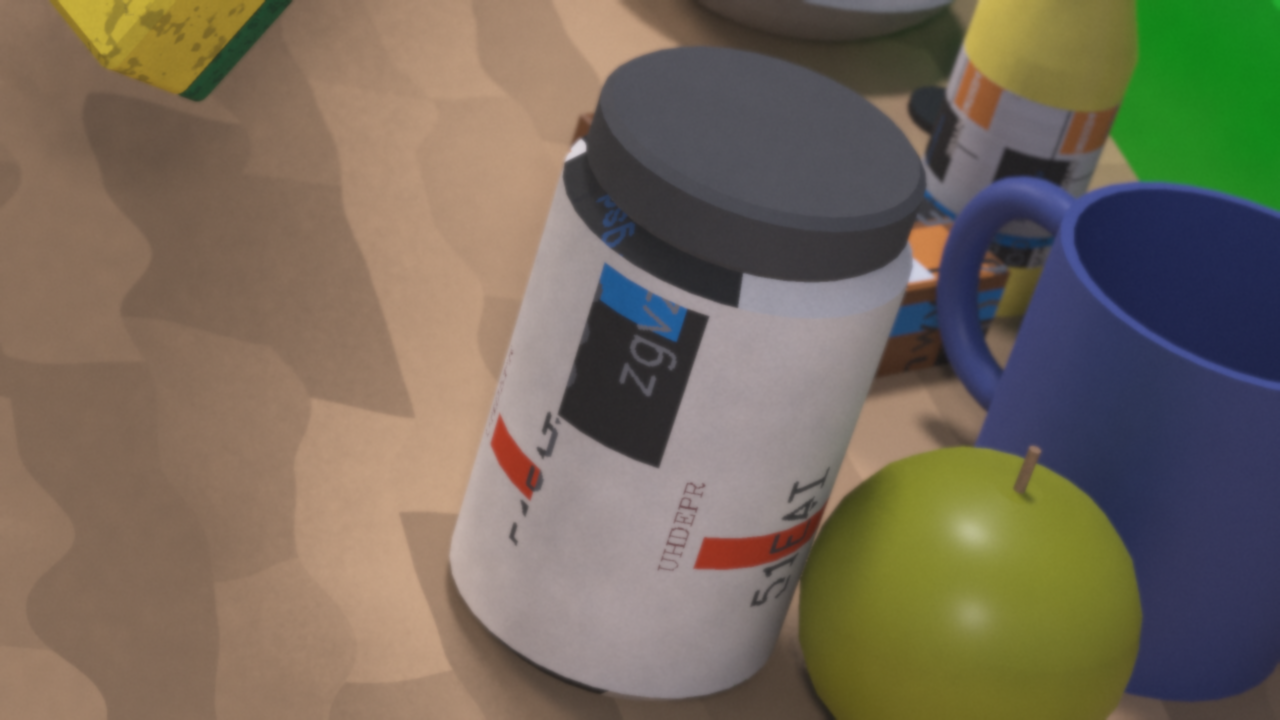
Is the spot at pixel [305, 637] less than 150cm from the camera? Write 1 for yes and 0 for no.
1
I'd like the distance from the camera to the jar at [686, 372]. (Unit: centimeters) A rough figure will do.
67cm.
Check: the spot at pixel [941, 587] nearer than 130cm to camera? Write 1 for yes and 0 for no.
1
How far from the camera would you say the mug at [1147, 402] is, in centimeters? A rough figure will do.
74cm.
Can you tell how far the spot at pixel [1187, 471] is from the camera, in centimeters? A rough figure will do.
74cm.
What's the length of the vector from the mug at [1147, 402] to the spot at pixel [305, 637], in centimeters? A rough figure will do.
18cm.
